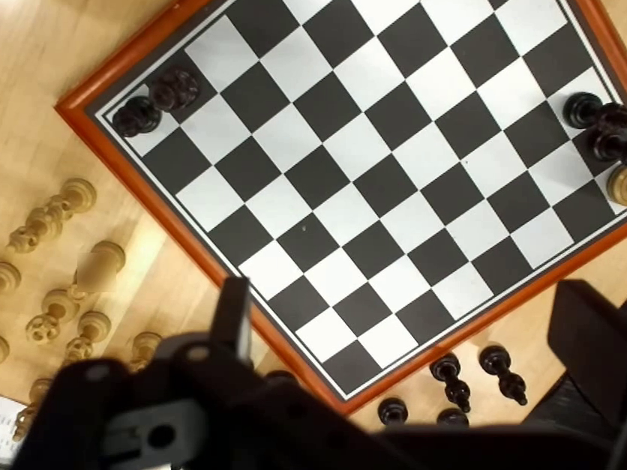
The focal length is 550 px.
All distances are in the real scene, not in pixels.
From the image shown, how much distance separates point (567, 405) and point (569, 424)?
7.8cm

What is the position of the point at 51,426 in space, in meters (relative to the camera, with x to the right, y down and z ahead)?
(-0.043, 0.032, 0.090)

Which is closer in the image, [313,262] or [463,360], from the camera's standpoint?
[313,262]

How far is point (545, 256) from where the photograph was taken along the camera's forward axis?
47.5cm

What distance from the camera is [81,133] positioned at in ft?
1.39

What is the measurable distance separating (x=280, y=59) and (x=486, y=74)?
0.16m

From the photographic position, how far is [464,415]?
1.755 ft

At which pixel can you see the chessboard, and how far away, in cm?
[379, 182], 44.9 cm

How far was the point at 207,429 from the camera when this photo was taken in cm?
11.2

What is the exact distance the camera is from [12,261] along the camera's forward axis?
46.9 cm

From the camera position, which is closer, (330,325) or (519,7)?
(519,7)

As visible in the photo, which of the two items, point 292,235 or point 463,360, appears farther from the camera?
point 463,360

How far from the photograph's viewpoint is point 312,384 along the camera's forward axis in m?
0.50

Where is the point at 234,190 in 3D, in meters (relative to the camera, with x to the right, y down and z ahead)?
(-0.064, -0.036, 0.443)

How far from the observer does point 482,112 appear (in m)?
0.44

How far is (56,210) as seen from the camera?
40.4 centimetres

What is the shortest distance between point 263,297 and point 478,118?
23.0 cm

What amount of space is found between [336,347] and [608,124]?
0.28 metres
